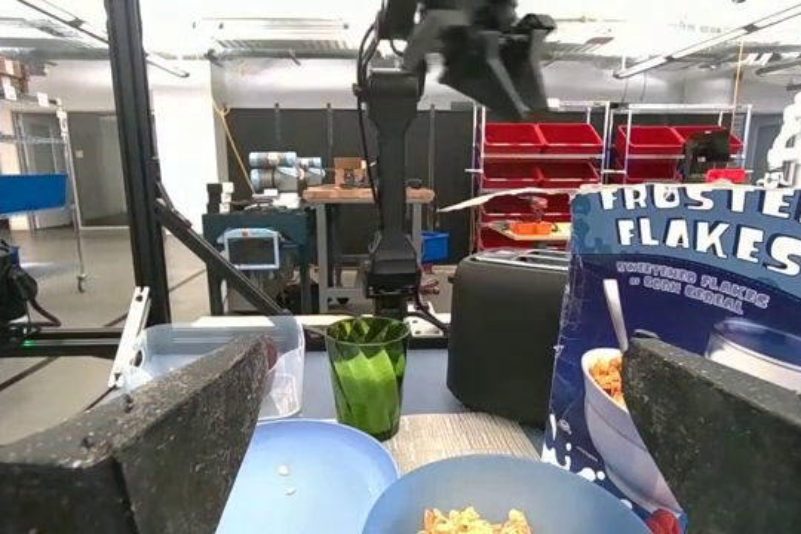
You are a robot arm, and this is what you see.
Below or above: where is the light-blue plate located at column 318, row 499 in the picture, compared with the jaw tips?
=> below
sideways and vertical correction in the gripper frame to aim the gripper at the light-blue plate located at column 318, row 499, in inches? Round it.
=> 3 left; 10 down
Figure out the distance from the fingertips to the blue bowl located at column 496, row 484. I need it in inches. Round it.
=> 11
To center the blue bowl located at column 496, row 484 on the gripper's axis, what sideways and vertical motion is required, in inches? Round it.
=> 3 right; 9 down
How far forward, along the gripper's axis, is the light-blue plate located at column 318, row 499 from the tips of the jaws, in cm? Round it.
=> 21
